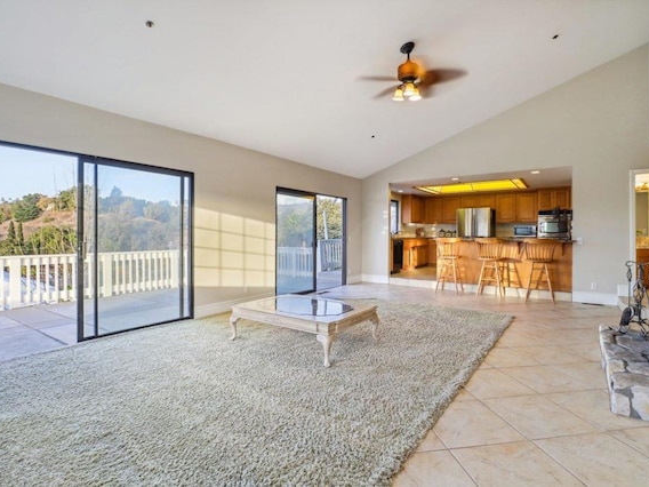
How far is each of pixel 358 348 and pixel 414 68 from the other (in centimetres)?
306

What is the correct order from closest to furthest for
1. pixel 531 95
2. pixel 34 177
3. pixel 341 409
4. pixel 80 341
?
pixel 341 409, pixel 80 341, pixel 34 177, pixel 531 95

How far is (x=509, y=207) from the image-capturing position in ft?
28.6

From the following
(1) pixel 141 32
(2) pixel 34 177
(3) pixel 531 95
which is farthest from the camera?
(3) pixel 531 95

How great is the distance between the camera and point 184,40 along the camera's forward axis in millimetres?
3052

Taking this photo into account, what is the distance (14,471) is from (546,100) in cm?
755

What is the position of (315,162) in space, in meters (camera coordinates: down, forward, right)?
(-1.56, 6.56, -0.17)

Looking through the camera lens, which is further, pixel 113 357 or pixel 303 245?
pixel 303 245

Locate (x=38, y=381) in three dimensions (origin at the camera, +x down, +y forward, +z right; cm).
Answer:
(109, 262, -226)

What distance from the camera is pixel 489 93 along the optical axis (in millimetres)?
5400

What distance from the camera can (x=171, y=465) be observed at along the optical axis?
5.48 feet

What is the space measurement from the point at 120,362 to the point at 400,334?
2.83 metres

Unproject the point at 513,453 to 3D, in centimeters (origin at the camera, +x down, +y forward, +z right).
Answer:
(111, 183, 100)

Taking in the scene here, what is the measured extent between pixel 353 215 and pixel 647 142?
197 inches

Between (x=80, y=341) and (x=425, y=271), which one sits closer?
(x=80, y=341)

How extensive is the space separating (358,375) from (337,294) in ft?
12.2

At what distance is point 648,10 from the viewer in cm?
429

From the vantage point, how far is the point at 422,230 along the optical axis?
10402 mm

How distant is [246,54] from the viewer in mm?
3406

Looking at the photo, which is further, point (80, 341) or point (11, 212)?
point (11, 212)

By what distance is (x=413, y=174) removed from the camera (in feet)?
23.8

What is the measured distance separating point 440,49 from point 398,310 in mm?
3476

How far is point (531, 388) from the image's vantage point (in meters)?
2.60
